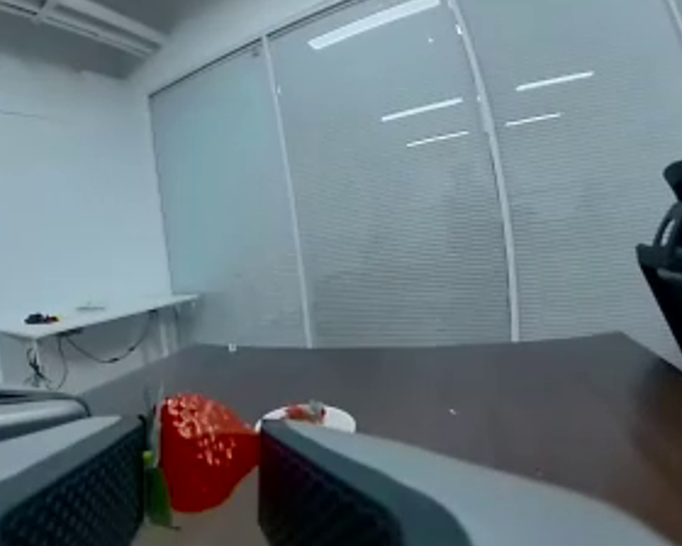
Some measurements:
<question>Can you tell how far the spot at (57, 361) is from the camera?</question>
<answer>~1.63 m</answer>
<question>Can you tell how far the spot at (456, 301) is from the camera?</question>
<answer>~1.92 m</answer>
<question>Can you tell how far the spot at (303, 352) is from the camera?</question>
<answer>~1.00 m</answer>
